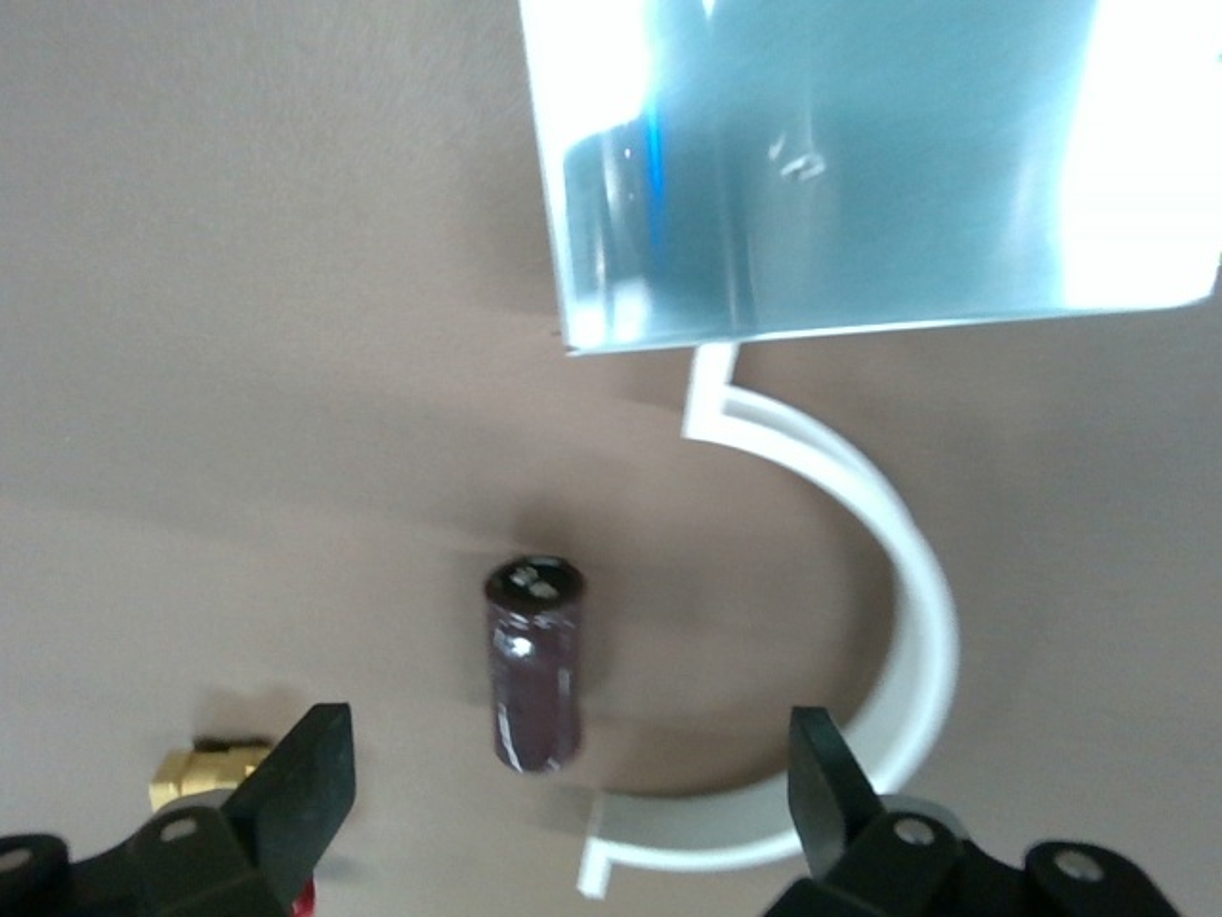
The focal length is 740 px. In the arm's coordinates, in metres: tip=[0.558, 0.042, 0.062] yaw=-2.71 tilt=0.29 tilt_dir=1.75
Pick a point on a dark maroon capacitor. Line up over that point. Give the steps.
Dark maroon capacitor: at (535, 658)
Spot straight below the gripper: (600, 581)
Error right in the picture ≈ -0.017 m
Error up in the picture ≈ -0.012 m
Picture right, in the arm's axes = (cos(yaw), sin(yaw)) = (cos(-2.71), sin(-2.71)) = (-0.908, -0.418)
Picture up, in the arm's axes = (-sin(yaw), cos(yaw)) = (0.418, -0.908)
Move = error right · picture right + error up · picture up = -0.017 · (-0.908, -0.418) + (-0.012) · (0.418, -0.908) = (0.010, 0.018) m
Target = tip + move = (0.558, 0.042) + (0.010, 0.018) = (0.568, 0.060) m
Distance to move = √(0.010² + 0.018²) = 0.021 m
Lined up already (within 0.02 m)? 0.021 ≥ 0.02, so no
